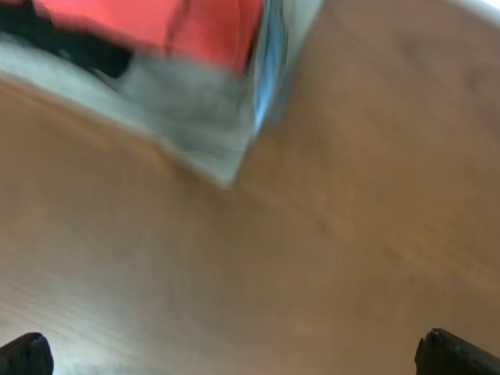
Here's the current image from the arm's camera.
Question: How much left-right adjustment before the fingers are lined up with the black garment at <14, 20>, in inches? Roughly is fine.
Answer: Left 7 in

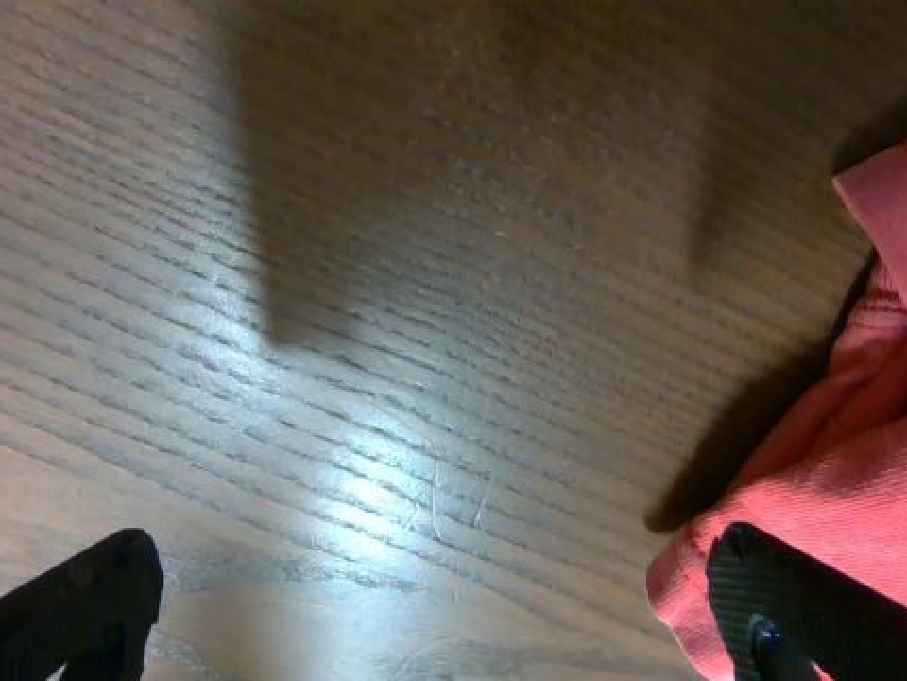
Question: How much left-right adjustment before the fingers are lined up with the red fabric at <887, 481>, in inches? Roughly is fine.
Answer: Right 3 in

